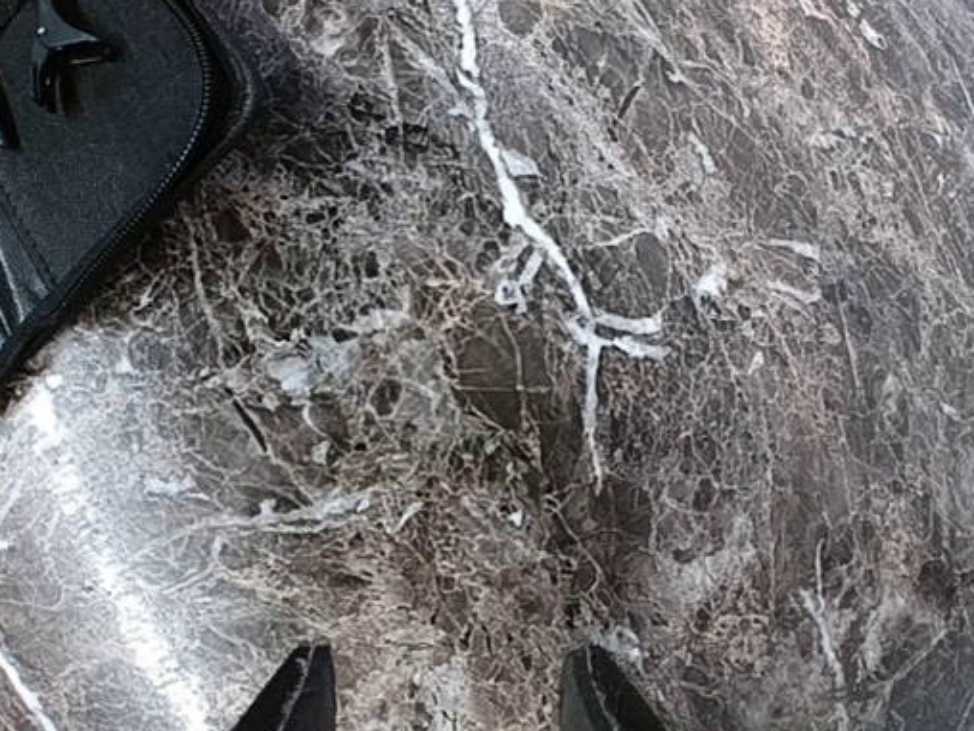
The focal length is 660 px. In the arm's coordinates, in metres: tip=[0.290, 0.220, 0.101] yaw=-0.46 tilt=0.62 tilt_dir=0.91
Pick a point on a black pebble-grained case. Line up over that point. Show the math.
Black pebble-grained case: pixel (48, 85)
Where the gripper would land: (407, 573)
Offset right in the picture ~ -0.108 m
Offset up in the picture ~ 0.136 m
Picture right, in the arm's axes = (cos(yaw), sin(yaw)) = (cos(-0.46), sin(-0.46)) = (0.896, -0.444)
Picture up, in the arm's axes = (-sin(yaw), cos(yaw)) = (0.444, 0.896)
Move = offset right * picture right + offset up * picture up = -0.108 * (0.896, -0.444) + 0.136 * (0.444, 0.896) = (-0.036, 0.170) m
Goal = tip + move = (0.290, 0.220) + (-0.036, 0.170) = (0.254, 0.390) m
Length of the move = sqrt((-0.036)**2 + 0.170**2) = 0.174 m
Already lined up (within 0.02 m)? 0.174 >= 0.02, so no
